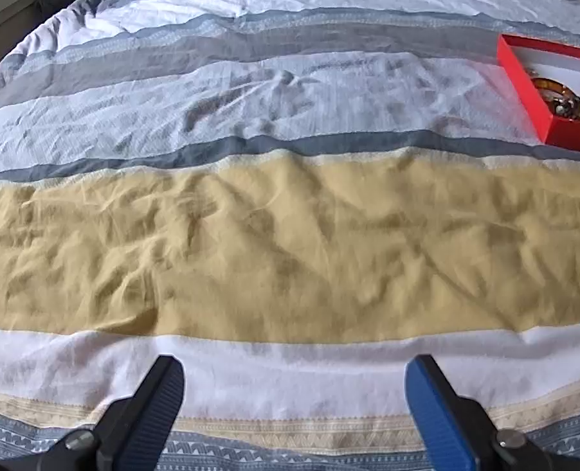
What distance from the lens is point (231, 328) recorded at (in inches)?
9.19

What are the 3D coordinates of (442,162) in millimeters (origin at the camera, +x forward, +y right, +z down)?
(317, 130, -63)

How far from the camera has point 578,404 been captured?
0.533 ft

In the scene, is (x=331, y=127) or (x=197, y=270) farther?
(x=331, y=127)

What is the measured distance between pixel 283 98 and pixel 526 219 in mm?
266

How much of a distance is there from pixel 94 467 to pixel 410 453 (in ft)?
0.523

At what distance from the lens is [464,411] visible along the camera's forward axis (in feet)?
0.252

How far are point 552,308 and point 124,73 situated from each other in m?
0.597

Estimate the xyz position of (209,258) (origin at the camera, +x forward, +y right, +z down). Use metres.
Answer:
(0.269, -0.056, 0.016)

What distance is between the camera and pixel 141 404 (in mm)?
84

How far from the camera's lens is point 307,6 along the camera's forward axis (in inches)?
25.80

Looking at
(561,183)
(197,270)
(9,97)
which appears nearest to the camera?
(197,270)

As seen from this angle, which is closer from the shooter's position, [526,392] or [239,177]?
[526,392]

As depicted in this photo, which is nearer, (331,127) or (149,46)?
(331,127)

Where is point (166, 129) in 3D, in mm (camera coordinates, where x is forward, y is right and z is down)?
(389, -128, -112)

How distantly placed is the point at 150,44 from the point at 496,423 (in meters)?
0.707

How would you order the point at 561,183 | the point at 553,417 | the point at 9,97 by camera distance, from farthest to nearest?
1. the point at 9,97
2. the point at 561,183
3. the point at 553,417

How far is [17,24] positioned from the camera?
4.343ft

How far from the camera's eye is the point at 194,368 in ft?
0.728

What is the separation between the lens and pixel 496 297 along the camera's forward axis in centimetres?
22.6

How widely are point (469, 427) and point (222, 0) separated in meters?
0.892

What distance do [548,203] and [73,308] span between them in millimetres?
385

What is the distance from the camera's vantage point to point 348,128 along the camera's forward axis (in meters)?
0.355
